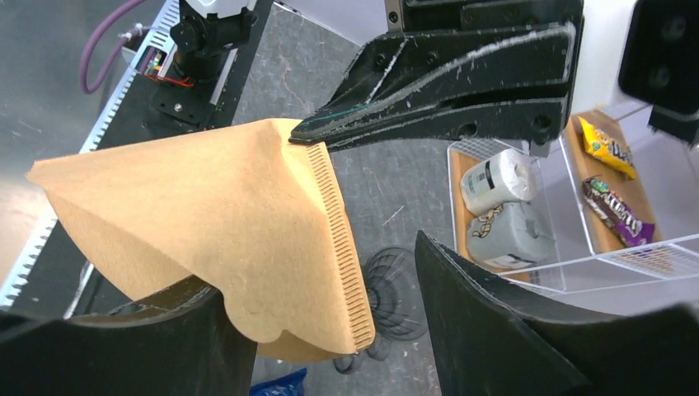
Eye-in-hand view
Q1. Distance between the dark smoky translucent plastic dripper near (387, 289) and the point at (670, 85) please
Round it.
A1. Approx. 35 cm

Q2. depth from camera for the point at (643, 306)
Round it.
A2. Approx. 60 cm

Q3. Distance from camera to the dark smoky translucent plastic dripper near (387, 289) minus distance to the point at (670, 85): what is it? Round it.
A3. Approx. 31 cm

